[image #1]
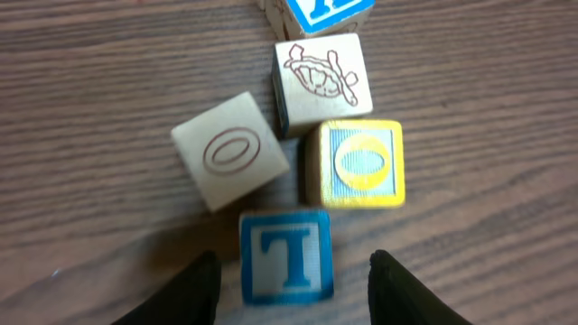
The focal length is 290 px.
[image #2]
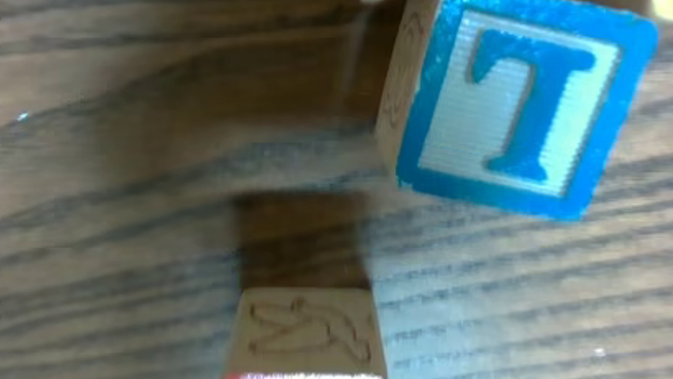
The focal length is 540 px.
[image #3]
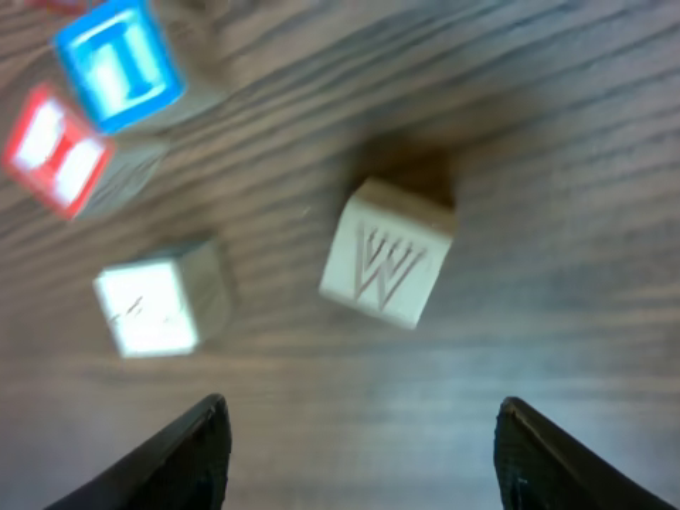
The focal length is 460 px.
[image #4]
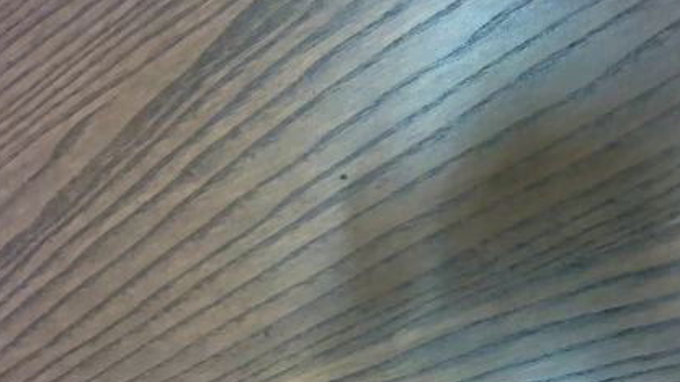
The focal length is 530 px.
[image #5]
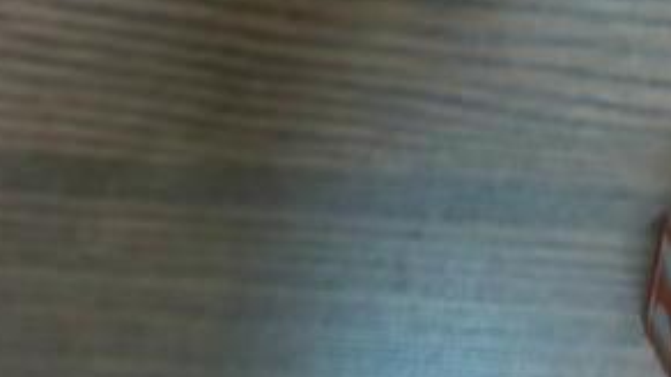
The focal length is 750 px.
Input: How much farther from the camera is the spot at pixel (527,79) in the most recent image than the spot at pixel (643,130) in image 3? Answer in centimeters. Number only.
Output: 2.5
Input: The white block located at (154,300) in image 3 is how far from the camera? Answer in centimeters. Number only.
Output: 15.2
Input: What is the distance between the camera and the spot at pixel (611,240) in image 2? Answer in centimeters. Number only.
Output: 11.6
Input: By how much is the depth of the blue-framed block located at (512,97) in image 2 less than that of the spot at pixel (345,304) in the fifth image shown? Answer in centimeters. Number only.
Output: 9.8
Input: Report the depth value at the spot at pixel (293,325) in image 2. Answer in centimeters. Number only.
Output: 10.5
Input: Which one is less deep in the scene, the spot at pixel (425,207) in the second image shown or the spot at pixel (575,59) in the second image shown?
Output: spot at pixel (575,59) in the second image shown
